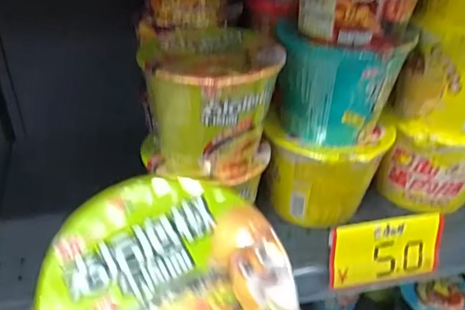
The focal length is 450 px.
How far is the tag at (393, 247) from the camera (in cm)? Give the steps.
Edge pixels: (329, 256), (441, 237)
True span: about 12.4 cm
Span in the image = sqrt((441 - 329)^2 + (256 - 237)^2) = 114 px
Depth = focal length * true span / span in the image = 450 * 12.4 / 114 = 48.9 cm
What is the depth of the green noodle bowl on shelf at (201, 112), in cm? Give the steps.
Edge pixels: (211, 27), (210, 178)
True span: about 14.6 cm
Span in the image = sqrt((211 - 210)^2 + (178 - 27)^2) = 151 px
Depth = focal length * true span / span in the image = 450 * 14.6 / 151 = 43.5 cm
